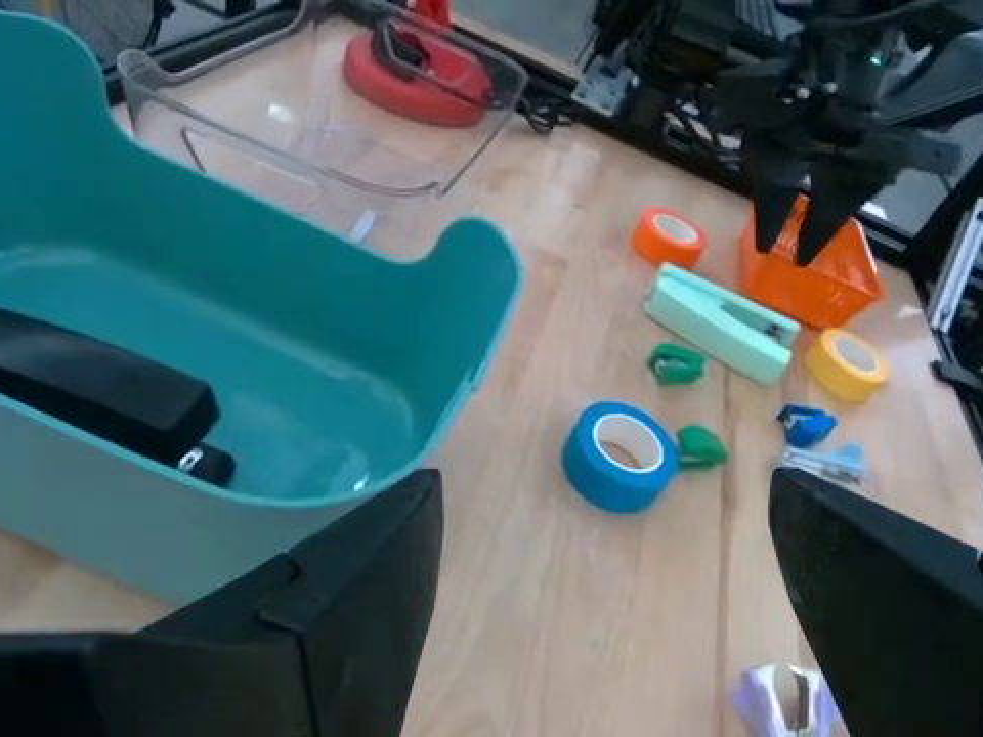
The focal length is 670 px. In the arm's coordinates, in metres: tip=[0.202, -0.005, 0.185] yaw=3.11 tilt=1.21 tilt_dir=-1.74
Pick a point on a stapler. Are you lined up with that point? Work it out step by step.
Stapler: at (734, 328)
Spot straight below the gripper: below the image
Offset right in the image ≈ 0.195 m
Offset up in the image ≈ 0.319 m
Image right, in the arm's axes = (cos(yaw), sin(yaw)) = (cos(3.11), sin(3.11)) = (-1.000, 0.032)
Image up, in the arm's axes = (-sin(yaw), cos(yaw)) = (-0.032, -1.000)
Move = offset right × image right + offset up × image up = 0.195 × (-1.000, 0.032) + 0.319 × (-0.032, -1.000) = (-0.205, -0.313) m
Target = tip + move = (0.202, -0.005) + (-0.205, -0.313) = (-0.003, -0.318) m
Distance to move = √((-0.205)² + (-0.313)²) = 0.374 m
Lined up (within 0.02 m)? 0.374 ≥ 0.02, so no
